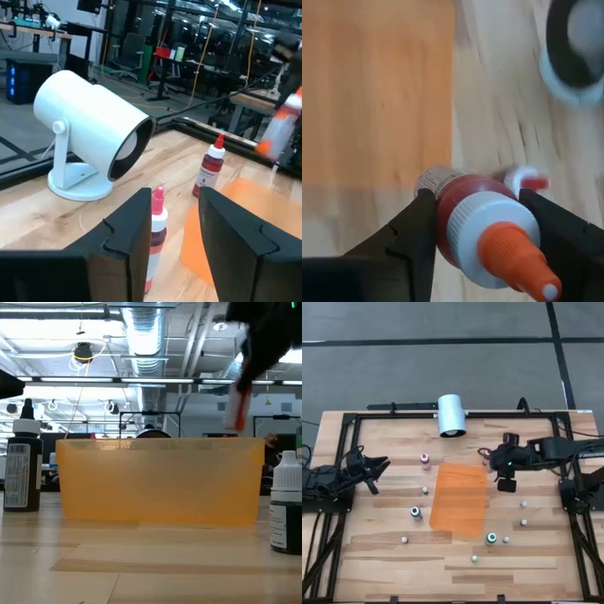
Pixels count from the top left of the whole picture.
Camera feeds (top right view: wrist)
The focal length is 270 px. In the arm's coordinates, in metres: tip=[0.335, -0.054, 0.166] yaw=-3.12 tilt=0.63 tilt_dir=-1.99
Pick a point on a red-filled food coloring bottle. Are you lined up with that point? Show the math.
Red-filled food coloring bottle: at (481, 222)
Where the gripper would land if lowered vertically: (478, 198)
Gap right in the image ≈ -0.009 m
Gap up in the image ≈ -0.008 m
Image right, in the arm's axes = (cos(yaw), sin(yaw)) = (cos(-3.12), sin(-3.12)) = (-1.000, -0.022)
Image up, in the arm's axes = (-sin(yaw), cos(yaw)) = (0.022, -1.000)
Move = gap right × image right + gap up × image up = -0.009 × (-1.000, -0.022) + (-0.008) × (0.022, -1.000) = (0.009, 0.008) m
New position = tip + move = (0.335, -0.054) + (0.009, 0.008) = (0.344, -0.046) m
Distance to move = √(0.009² + 0.008²) = 0.012 m
Lined up (within 0.02 m)? 0.012 < 0.02, so yes
